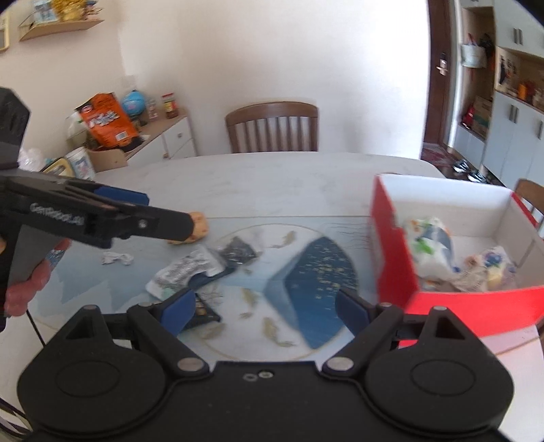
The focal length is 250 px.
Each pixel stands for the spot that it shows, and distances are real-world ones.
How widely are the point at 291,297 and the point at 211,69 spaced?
1.202 m

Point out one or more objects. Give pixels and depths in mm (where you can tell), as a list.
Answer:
- crumpled white scrap (117, 258): 409 mm
- yellow toy (199, 230)
- orange bag (105, 122): 706 mm
- red box (394, 258): 247 mm
- silver packet (184, 272): 349 mm
- dark packet (240, 250): 359 mm

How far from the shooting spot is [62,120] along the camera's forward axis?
71.5cm

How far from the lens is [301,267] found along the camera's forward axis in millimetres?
358

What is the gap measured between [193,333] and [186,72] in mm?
1273

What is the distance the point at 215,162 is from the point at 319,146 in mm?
785

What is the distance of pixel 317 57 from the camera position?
0.970 metres

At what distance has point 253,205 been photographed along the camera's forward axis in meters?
0.492

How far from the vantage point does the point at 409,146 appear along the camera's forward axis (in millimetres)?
1179

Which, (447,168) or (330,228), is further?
(447,168)

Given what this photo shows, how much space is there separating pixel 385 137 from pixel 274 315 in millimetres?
1239

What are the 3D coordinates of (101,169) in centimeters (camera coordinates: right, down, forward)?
(-61.7, -23.6, 78.3)

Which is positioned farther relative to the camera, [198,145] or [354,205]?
[198,145]

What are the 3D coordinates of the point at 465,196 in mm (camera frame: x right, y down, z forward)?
(321, -59, 311)

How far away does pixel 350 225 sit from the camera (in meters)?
0.416

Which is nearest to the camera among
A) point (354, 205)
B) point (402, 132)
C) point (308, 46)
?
point (354, 205)

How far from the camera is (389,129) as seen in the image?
1143mm

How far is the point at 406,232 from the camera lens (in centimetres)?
35.1
